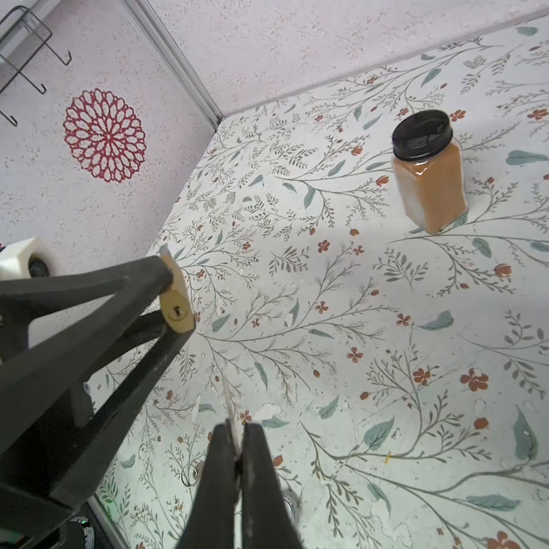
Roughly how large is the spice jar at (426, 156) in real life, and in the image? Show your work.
Physical size ≈ 11.0 cm
Opposite edges: (421, 111), (435, 233)
Size in the image = sqrt((435 - 421)^2 + (233 - 111)^2) = 123 px
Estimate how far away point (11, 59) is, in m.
0.496
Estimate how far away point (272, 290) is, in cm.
39.8
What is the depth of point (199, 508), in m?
0.062
